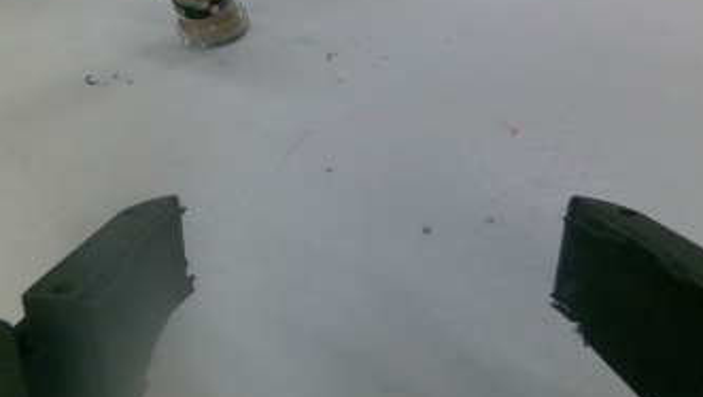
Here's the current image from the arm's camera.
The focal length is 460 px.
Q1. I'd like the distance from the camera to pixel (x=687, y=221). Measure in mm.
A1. 156 millimeters

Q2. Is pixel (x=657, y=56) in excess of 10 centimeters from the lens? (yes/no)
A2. yes

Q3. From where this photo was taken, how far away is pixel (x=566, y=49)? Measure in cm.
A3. 23.3 centimeters

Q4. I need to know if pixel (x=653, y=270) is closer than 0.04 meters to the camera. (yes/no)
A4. no

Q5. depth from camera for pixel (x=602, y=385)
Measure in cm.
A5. 12.1 centimeters

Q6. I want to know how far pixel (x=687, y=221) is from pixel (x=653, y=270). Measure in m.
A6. 0.102 meters

